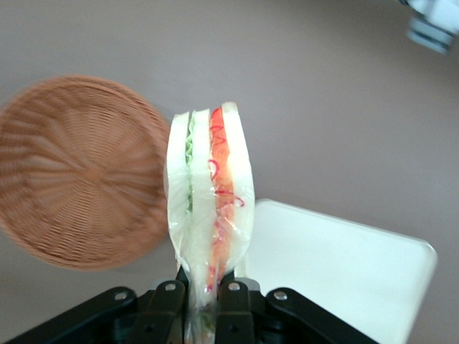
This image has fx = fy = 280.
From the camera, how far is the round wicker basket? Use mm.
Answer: The z-distance from the camera to the round wicker basket is 449 millimeters.
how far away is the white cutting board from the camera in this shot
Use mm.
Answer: The range from the camera to the white cutting board is 528 millimeters.
